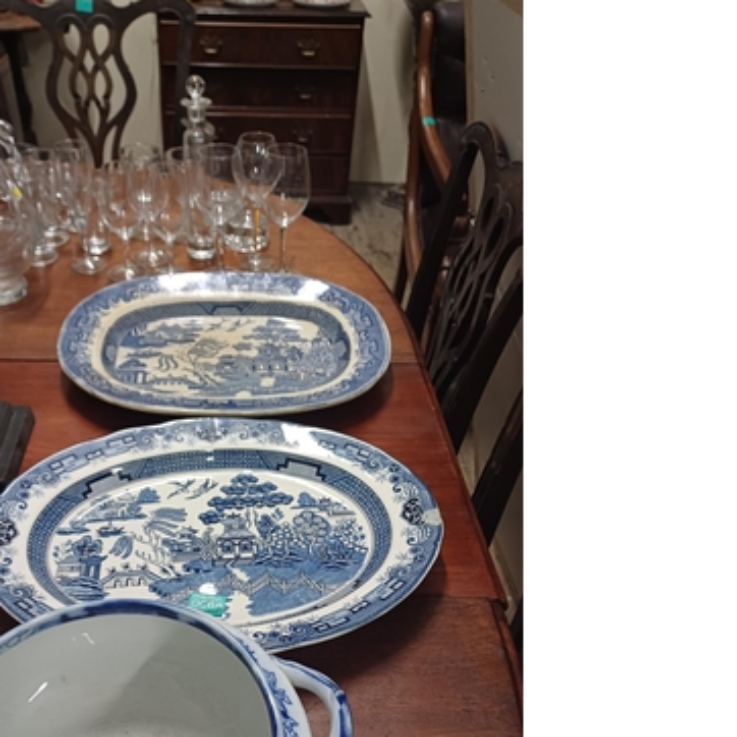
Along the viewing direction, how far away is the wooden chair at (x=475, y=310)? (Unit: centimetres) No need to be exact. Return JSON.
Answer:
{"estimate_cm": 135}
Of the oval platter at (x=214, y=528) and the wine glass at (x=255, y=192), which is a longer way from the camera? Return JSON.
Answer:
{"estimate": "wine glass"}
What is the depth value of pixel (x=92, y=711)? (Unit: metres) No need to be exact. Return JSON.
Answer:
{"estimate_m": 0.86}
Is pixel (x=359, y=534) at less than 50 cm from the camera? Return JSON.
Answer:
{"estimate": false}
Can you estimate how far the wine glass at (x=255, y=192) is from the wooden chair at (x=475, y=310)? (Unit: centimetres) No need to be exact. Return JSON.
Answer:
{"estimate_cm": 36}
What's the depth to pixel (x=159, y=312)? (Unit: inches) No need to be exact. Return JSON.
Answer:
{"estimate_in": 55}
